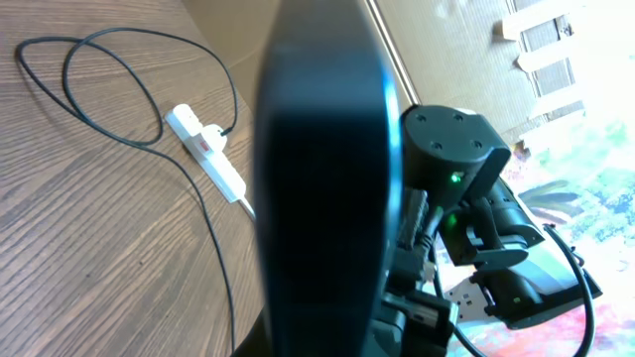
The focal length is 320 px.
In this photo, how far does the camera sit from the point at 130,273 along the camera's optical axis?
14.82 inches

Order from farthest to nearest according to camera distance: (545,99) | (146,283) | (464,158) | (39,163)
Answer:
(545,99)
(146,283)
(39,163)
(464,158)

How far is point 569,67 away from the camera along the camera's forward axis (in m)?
0.893

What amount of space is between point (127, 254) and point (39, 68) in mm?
247

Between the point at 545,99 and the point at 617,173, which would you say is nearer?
the point at 545,99

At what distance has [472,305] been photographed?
1.498 feet

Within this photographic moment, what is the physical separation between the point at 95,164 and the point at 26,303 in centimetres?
17.7

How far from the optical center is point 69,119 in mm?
392

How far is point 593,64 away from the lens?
888 mm

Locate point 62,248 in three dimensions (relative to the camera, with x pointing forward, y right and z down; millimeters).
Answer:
(320, -258, 70)

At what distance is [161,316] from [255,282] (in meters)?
0.222

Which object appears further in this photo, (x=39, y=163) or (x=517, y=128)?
(x=517, y=128)

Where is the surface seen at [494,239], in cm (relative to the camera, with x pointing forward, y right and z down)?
(24.3, 13.3, 4.6)

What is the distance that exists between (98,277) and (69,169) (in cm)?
12.8

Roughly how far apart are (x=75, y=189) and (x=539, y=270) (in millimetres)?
541

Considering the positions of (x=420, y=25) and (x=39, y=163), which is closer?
(x=39, y=163)

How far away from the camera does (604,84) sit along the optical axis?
0.910 metres

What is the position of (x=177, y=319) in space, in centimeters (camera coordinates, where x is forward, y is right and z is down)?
(40.6, -17.9, 17.9)

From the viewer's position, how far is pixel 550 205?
107.7 centimetres

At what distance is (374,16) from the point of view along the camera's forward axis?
86.0 cm

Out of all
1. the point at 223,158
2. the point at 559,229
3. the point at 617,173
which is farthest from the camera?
the point at 559,229

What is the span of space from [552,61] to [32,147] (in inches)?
44.85

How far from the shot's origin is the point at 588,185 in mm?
1041
